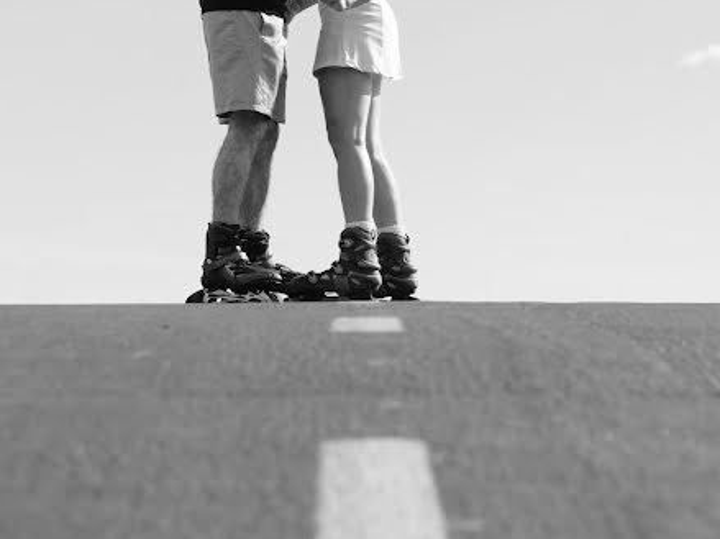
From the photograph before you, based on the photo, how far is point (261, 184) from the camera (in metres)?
8.21

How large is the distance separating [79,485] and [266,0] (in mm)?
5263

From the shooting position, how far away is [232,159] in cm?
802

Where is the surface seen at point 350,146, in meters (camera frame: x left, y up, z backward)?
(0.04, 0.53, -8.11)

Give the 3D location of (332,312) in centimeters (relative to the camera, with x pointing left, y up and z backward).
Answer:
(8, -12, -534)

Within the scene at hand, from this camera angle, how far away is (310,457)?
3127 mm

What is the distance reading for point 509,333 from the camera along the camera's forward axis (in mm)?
4490

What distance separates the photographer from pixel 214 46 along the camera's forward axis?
8039 millimetres

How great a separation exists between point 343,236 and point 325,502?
5.25 metres

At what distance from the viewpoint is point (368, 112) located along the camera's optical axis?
8228 mm

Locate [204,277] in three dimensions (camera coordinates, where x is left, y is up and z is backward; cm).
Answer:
(66, -3, -801)

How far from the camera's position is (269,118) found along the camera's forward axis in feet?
26.6

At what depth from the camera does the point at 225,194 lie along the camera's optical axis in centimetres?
800

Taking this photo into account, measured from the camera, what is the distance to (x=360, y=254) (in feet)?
26.3
